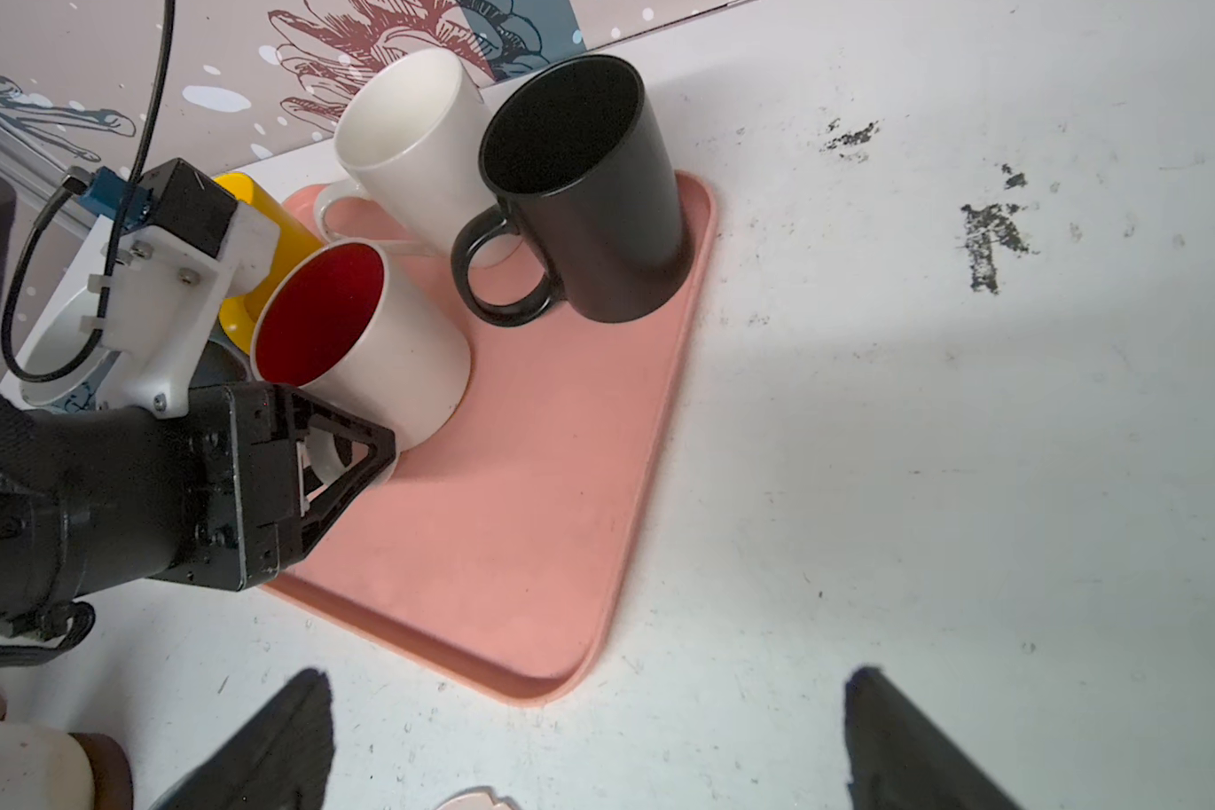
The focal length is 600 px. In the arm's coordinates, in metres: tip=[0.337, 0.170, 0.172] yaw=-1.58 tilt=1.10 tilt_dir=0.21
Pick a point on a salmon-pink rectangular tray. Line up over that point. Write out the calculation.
Salmon-pink rectangular tray: pixel (469, 566)
Spot straight below the gripper: (757, 743)
Error right in the picture ≈ -0.126 m
Error up in the picture ≈ 0.072 m
Picture right, in the arm's axes = (cos(yaw), sin(yaw)) = (cos(-1.58), sin(-1.58)) = (-0.009, -1.000)
Picture up, in the arm's axes = (-sin(yaw), cos(yaw)) = (1.000, -0.009)
Move = error right * picture right + error up * picture up = -0.126 * (-0.009, -1.000) + 0.072 * (1.000, -0.009) = (0.073, 0.125) m
New position = tip + move = (0.337, 0.170) + (0.073, 0.125) = (0.410, 0.295) m
Distance to move = sqrt(0.073^2 + 0.125^2) = 0.145 m
Lined up before moving (within 0.02 m)? 0.145 >= 0.02, so no
